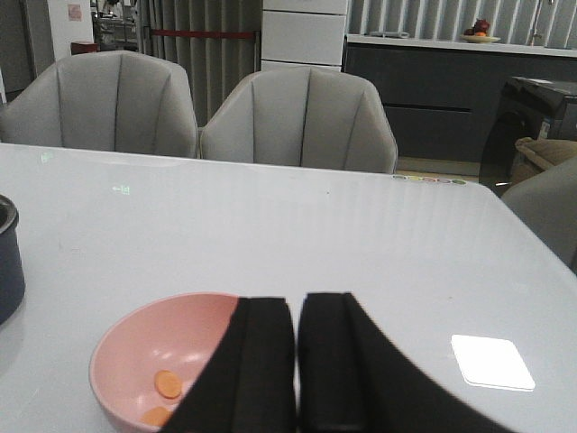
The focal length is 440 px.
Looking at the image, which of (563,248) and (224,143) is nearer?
(563,248)

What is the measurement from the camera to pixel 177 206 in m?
0.675

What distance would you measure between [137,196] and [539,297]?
1.860 feet

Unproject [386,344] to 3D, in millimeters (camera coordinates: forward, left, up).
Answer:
(87, -20, -27)

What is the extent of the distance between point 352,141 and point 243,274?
0.666 metres

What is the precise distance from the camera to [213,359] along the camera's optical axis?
3.35 inches

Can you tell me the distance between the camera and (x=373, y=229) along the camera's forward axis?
2.093 ft

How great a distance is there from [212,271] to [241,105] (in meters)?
0.691

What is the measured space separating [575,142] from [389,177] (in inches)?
37.88

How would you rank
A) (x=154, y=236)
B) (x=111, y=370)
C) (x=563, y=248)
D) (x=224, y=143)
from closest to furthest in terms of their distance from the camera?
(x=111, y=370) < (x=154, y=236) < (x=563, y=248) < (x=224, y=143)

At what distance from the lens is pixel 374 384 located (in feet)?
0.244

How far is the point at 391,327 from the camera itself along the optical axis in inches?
16.99

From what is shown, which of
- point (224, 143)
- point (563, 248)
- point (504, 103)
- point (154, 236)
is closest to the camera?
point (154, 236)

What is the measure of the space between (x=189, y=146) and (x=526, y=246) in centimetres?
75.3

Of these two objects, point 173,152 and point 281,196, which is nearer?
point 281,196

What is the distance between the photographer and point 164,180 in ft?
2.537

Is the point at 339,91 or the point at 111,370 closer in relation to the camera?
the point at 111,370

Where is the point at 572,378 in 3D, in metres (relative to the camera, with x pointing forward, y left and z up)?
(0.383, -0.246, -0.148)

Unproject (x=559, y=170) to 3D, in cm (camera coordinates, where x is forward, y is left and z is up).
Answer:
(74.5, -45.5, 5.9)

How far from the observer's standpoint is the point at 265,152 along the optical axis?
1149 mm

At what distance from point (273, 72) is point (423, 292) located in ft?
2.698

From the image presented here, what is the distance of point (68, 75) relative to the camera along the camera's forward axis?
1150 mm

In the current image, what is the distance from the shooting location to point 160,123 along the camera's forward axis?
1132mm
